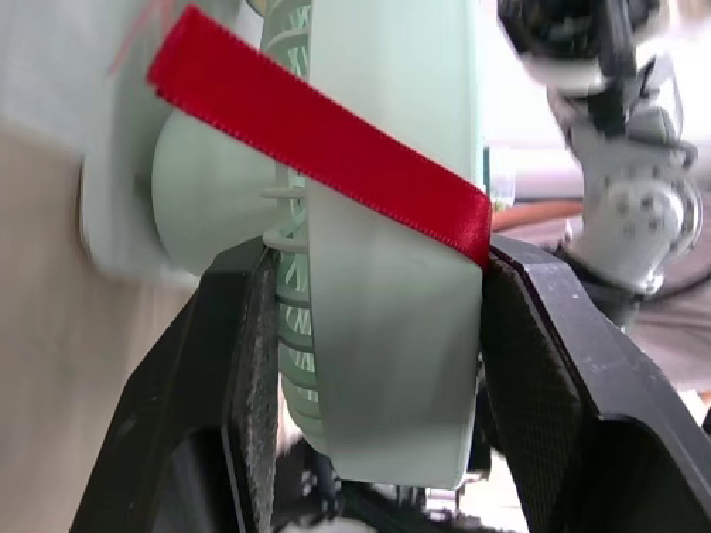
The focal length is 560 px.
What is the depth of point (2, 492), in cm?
9.6
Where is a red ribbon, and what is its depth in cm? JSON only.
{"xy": [207, 71], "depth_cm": 6.2}
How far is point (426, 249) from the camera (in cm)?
7.6
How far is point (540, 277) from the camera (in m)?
0.073
